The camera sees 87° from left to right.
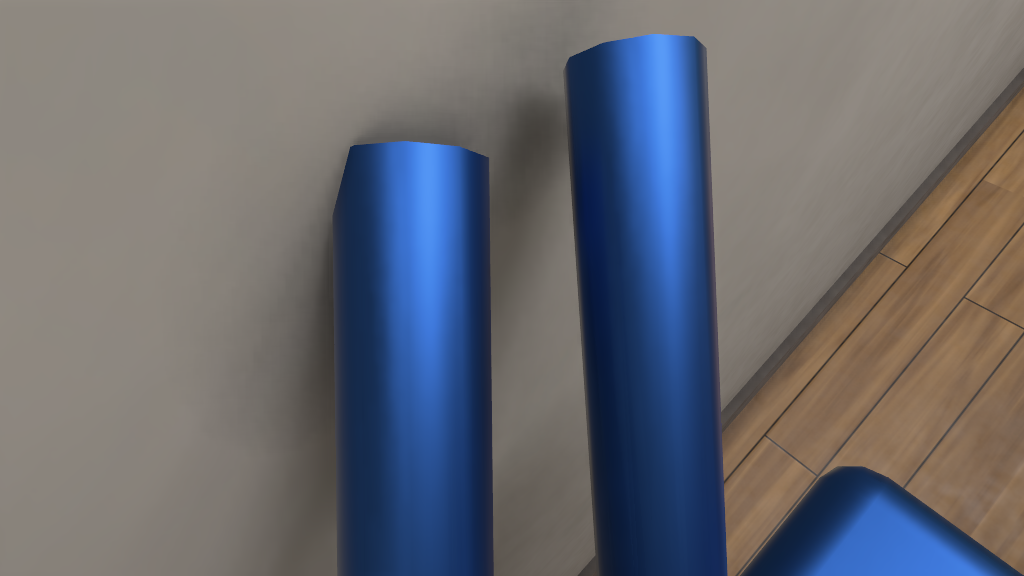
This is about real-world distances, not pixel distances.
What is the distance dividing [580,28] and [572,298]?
15.9 cm

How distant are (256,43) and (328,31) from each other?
0.018 metres

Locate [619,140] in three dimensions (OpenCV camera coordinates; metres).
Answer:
(0.031, -0.042, 0.154)

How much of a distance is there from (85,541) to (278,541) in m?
0.090

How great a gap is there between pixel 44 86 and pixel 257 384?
0.108m

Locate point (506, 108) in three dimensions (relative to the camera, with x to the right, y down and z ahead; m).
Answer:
(-0.002, -0.062, 0.188)

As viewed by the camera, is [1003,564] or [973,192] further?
[973,192]

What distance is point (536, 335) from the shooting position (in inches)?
12.25

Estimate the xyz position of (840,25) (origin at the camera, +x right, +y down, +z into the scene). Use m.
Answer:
(0.216, -0.173, 0.357)

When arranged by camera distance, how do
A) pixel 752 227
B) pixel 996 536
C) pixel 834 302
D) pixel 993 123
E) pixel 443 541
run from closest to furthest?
pixel 443 541
pixel 752 227
pixel 996 536
pixel 834 302
pixel 993 123

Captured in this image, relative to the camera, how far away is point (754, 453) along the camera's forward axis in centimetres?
124.2

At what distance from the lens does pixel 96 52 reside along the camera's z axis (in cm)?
10.3

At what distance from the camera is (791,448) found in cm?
122.8

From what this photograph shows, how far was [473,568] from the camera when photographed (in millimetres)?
158

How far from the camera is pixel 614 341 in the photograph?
16.3 cm

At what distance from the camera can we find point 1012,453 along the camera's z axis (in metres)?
1.122

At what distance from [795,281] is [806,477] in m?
0.588

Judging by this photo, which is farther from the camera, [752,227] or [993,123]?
[993,123]

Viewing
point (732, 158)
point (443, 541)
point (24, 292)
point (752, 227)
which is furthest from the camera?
point (752, 227)

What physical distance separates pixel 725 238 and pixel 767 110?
0.127m

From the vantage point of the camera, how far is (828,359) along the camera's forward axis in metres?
1.295

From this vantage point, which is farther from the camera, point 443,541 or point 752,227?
point 752,227

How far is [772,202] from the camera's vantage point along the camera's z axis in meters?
0.492
